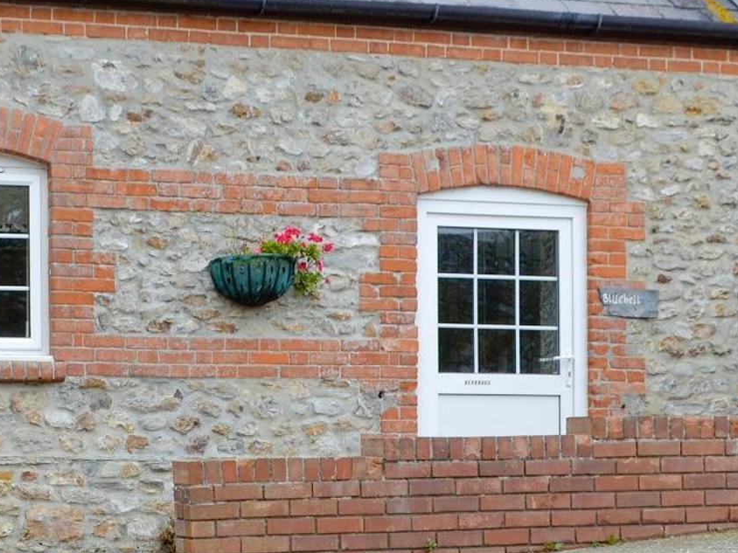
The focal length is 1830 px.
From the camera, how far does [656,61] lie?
1252 cm

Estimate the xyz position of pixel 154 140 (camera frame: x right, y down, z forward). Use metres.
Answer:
(-1.32, -0.84, 11.26)

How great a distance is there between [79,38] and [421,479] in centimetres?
369

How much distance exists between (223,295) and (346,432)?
1.18 meters

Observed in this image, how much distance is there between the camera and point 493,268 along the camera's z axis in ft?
39.8

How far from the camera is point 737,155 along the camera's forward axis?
12673 millimetres

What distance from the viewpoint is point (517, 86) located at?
39.8 feet

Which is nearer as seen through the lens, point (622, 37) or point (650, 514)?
point (650, 514)

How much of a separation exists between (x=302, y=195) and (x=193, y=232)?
76cm

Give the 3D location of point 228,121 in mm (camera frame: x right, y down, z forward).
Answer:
(-878, -970, 11449)

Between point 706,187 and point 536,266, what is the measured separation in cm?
132

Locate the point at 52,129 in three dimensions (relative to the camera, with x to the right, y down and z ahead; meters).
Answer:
(-1.91, -0.89, 10.99)

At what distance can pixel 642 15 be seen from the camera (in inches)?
488

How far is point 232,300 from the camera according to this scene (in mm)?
11256

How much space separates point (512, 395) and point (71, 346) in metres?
3.01

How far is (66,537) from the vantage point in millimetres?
10821

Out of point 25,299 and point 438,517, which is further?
point 25,299

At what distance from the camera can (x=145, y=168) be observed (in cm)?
1119

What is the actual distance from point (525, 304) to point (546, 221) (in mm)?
565

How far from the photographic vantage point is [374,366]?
11.7m

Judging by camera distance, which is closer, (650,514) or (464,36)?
(650,514)
